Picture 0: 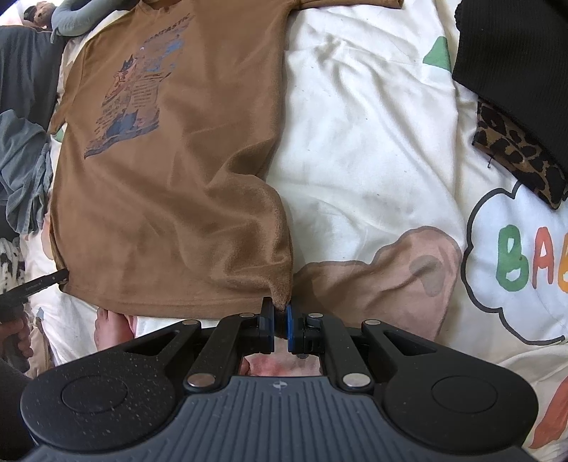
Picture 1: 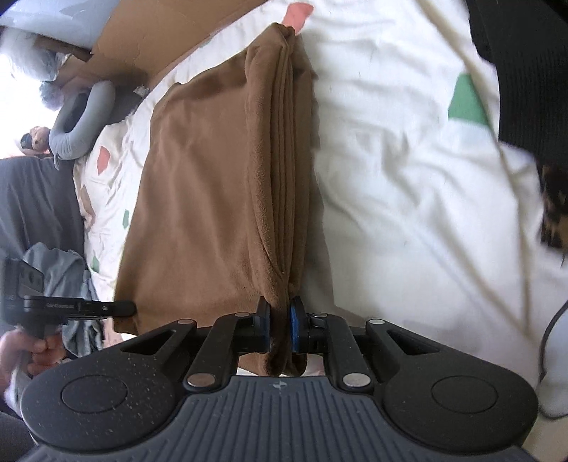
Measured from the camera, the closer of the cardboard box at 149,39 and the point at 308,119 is the point at 308,119.
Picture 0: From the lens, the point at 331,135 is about 19.5 centimetres away.
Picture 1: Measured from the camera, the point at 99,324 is 53.1 centimetres away.
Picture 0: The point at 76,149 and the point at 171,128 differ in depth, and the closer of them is the point at 171,128.
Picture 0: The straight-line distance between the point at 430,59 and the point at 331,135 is 12.5 centimetres.
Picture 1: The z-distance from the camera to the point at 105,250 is 50.6 centimetres.
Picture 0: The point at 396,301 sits 17.1 centimetres from the camera.
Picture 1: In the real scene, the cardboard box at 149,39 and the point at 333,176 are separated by 62.0 centimetres, point to point.
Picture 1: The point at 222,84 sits 22.7 centimetres from the camera.
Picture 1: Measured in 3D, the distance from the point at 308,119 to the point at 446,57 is 12.1 centimetres.
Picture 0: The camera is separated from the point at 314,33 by 21.9 centimetres.
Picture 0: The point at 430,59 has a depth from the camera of 16.4 centimetres.
